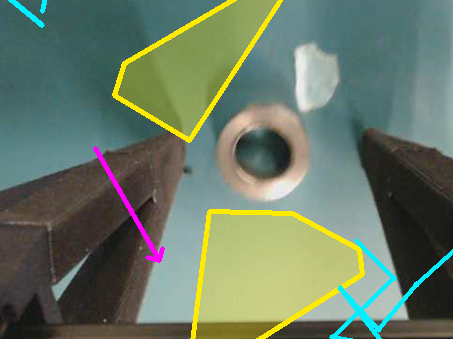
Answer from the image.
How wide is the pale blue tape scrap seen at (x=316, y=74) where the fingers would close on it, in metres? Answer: 0.01 meters
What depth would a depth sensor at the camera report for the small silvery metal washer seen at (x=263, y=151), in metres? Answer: 0.16 meters
